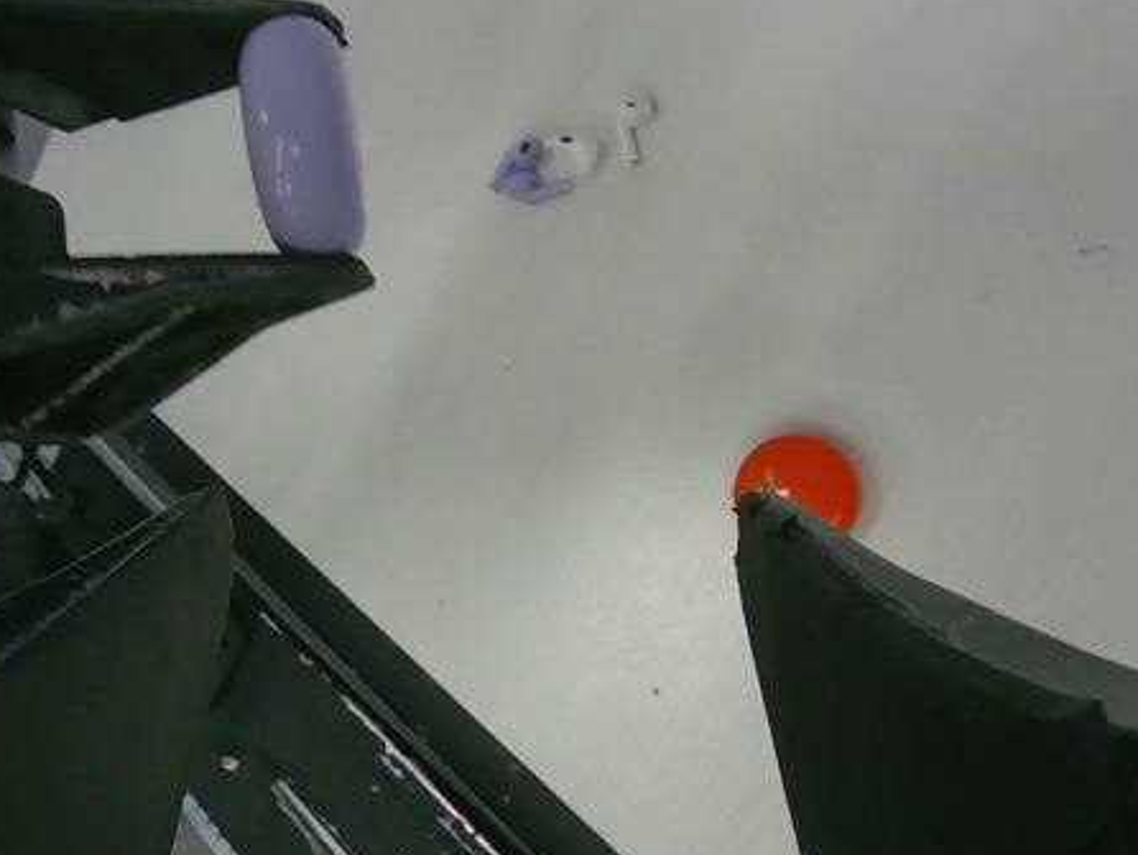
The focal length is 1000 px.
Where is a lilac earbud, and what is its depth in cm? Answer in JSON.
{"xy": [521, 179], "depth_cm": 47.6}
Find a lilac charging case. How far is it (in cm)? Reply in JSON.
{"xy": [294, 77], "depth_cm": 18.7}
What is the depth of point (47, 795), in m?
0.086
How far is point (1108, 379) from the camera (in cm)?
35.0
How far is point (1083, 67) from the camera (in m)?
0.363
